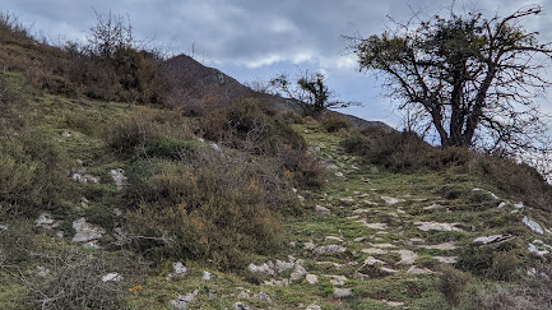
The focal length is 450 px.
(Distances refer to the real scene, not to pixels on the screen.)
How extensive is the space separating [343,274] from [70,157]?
15.0 ft

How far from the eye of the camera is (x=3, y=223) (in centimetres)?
485

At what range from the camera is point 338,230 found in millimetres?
7050

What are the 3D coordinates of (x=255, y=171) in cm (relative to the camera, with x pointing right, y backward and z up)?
(-35, -787, -28)

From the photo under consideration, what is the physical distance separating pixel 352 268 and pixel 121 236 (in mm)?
2724

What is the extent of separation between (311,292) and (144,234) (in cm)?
199

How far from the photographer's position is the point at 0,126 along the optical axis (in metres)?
6.13

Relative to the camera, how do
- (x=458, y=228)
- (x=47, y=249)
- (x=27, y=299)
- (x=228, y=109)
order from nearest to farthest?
(x=27, y=299)
(x=47, y=249)
(x=458, y=228)
(x=228, y=109)

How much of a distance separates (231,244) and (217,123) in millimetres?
5904

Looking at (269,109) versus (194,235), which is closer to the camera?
(194,235)

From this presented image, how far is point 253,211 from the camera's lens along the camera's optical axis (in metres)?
5.97

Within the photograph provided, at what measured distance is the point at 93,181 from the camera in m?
6.52

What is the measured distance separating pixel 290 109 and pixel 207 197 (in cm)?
1917

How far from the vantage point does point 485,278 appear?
16.5ft

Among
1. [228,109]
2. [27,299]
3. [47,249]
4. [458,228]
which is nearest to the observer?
[27,299]

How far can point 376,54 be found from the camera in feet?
45.6

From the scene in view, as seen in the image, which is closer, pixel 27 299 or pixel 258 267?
pixel 27 299

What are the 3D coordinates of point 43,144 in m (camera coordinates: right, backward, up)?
(-3.06, -6.09, 0.15)

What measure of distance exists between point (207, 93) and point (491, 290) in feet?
40.0

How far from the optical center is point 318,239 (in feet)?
21.6

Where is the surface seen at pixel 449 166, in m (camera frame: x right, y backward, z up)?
(4.29, -10.83, -0.28)

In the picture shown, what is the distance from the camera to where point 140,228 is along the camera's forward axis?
5.18 m

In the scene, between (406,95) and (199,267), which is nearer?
(199,267)
